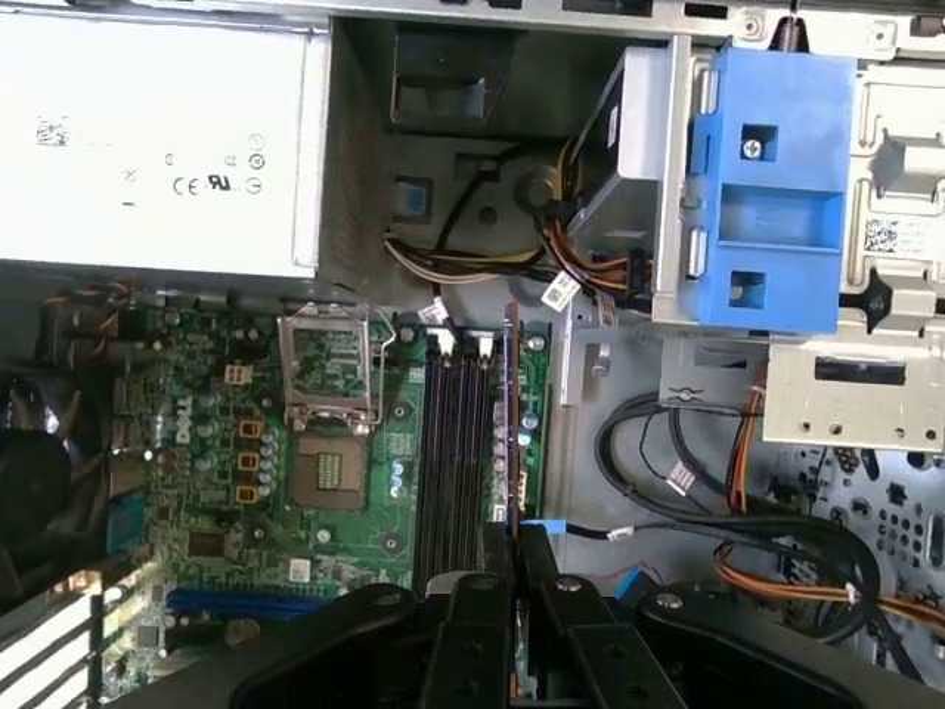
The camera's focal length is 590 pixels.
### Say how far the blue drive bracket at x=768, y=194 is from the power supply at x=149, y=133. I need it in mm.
Best guess: 193 mm.

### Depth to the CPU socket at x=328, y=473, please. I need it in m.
I'd say 0.329 m.

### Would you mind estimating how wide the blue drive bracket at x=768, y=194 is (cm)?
That'd be about 4.6 cm.

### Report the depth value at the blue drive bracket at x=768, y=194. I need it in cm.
The camera is 17.6 cm from the blue drive bracket at x=768, y=194.

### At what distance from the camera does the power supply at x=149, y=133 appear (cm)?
18.2 cm, roughly.

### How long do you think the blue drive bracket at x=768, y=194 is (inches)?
Probably 3.2 in.

